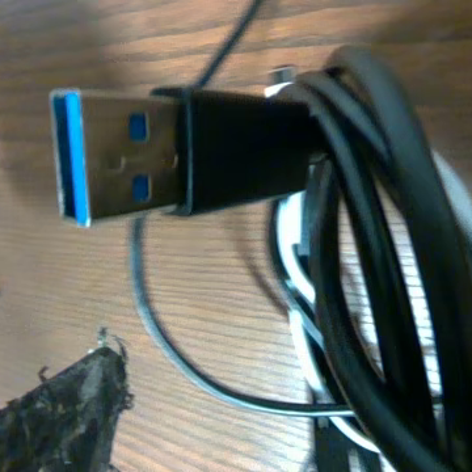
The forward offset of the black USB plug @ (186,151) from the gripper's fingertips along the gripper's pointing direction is 0.9 cm.
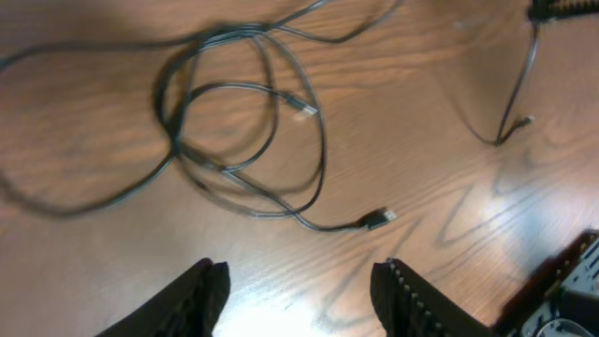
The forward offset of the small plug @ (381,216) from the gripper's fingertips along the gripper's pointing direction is 23.2 cm.
